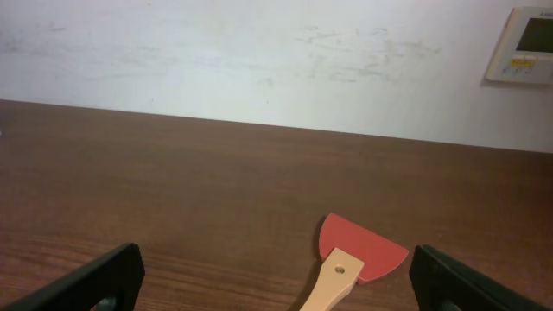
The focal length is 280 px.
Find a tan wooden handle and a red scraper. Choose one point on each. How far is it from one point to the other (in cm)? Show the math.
Tan wooden handle: pixel (342, 266), depth ~ 28.6 cm
Red scraper: pixel (361, 256), depth ~ 30.2 cm
Difference in the image plane ~ 2.5 cm
Depth difference = 30.2 - 28.6 = 1.6 cm
Straight-line distance = sqrt(difference in the image plane**2 + depth difference**2) = sqrt(2.5**2 + 1.6**2) = 3.0 cm
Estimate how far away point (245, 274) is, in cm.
29.0
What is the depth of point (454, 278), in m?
0.072
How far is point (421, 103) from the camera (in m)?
0.575
